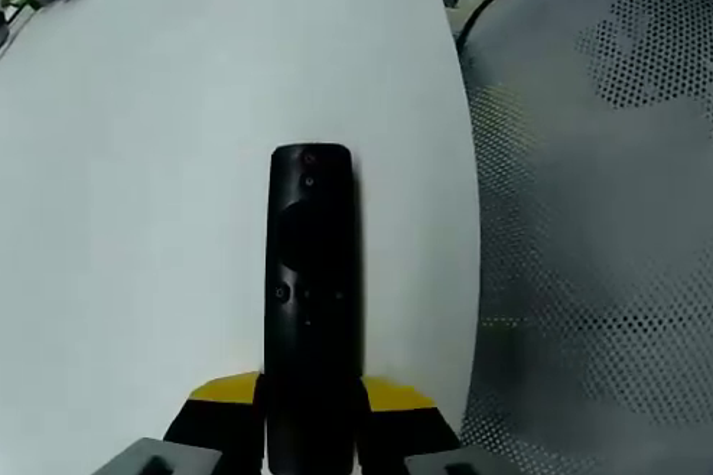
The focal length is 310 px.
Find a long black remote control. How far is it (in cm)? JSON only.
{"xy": [313, 341], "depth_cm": 10.8}
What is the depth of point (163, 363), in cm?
12.2
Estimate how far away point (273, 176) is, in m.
0.13
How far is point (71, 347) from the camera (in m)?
0.12
